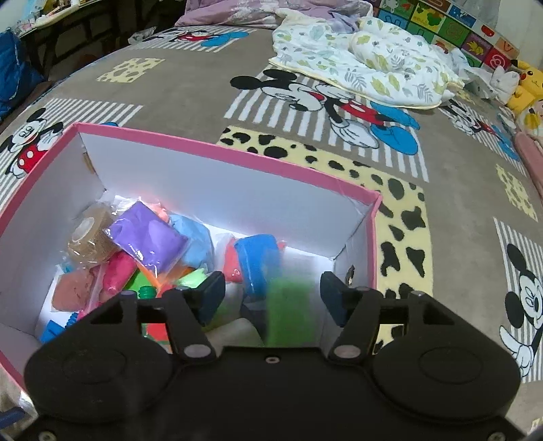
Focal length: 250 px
1. The surface at 78,241 to the surface at 186,96, how far?
I'd say 34.0cm.
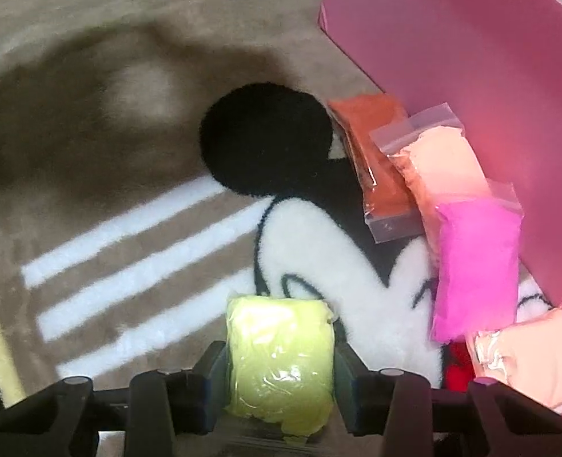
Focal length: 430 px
2. The surface at 167,308 to the surface at 60,135, how far?
I'd say 10.9cm.
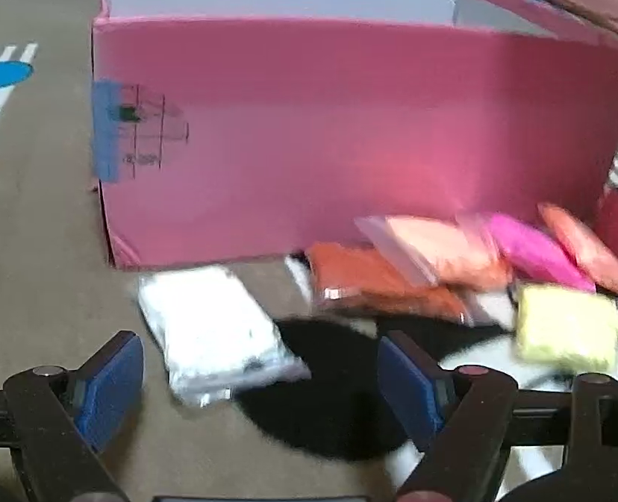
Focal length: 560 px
3. The surface at 570,154 to the surface at 479,421, how far?
I'd say 23.0cm.
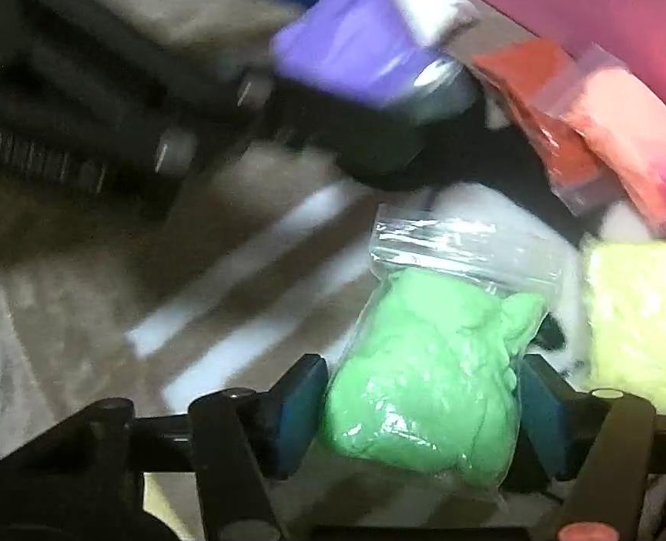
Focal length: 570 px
4. The surface at 4,349 to the surface at 600,211, how far?
I'd say 22.6cm.
